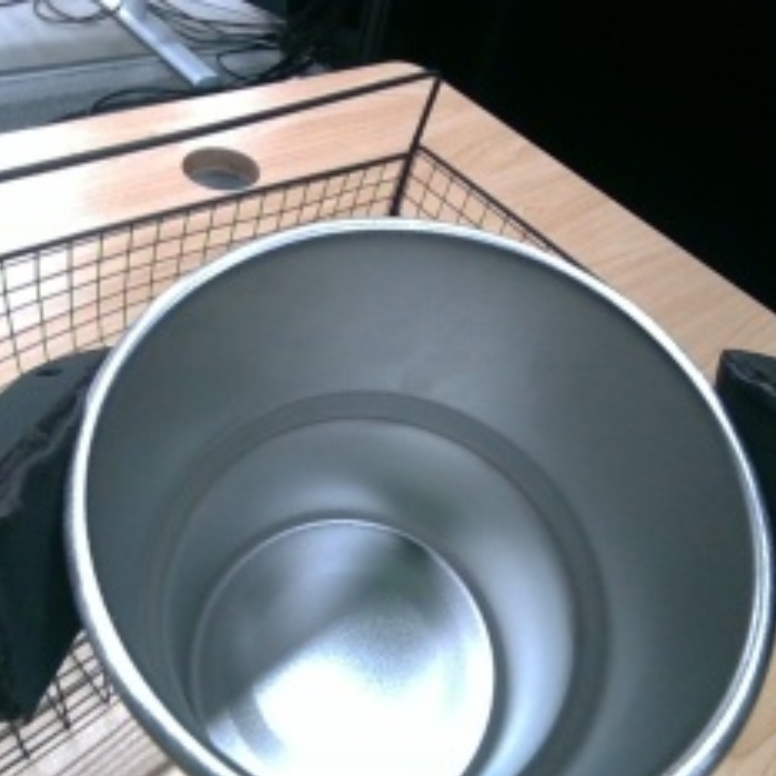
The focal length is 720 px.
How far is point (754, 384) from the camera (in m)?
0.088
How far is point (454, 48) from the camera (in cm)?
149.2
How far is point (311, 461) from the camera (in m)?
0.117
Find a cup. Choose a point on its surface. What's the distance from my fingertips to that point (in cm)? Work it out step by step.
Where the fingertips would meet: pixel (438, 441), depth ≈ 11.2 cm
Cup: pixel (417, 534), depth ≈ 12.5 cm
Ahead = object depth - fingertip depth = 12.5 - 11.2 = 1.3 cm
Right of the fingertips ≈ -0.2 cm
Down from the fingertips ≈ 1.7 cm
Distance = √(ahead² + right² + down²) = √(1.3² + (-0.2)² + 1.7²) = 2.1 cm
